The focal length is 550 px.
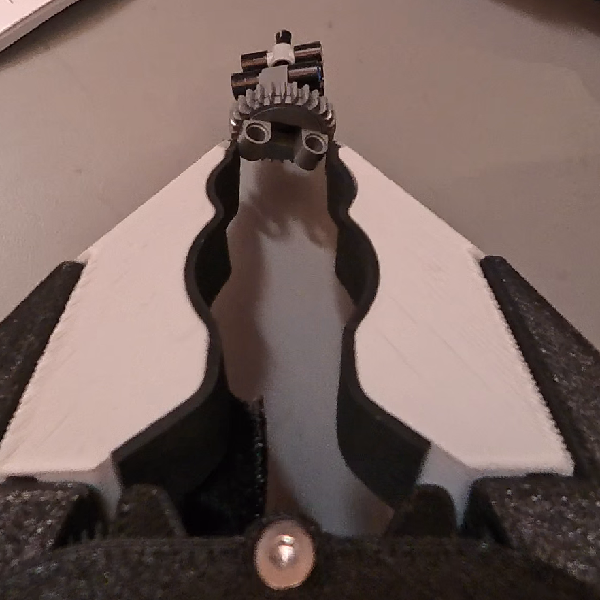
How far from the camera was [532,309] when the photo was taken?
0.284ft

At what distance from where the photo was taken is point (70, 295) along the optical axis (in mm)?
87

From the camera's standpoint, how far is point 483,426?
0.072m

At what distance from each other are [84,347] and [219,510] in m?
0.086

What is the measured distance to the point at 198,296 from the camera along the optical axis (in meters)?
0.088

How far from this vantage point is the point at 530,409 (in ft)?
0.242

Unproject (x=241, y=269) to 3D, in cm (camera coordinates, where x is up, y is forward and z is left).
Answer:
(1.1, 16.8, 1.8)

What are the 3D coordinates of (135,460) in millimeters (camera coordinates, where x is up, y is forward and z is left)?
(-18, 68, 19)

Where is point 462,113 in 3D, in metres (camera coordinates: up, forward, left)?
(0.077, 0.214, -0.066)

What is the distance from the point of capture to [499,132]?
0.720ft

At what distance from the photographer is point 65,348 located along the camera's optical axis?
0.260ft

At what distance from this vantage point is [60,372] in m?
0.076

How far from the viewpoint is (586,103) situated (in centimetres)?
24.3
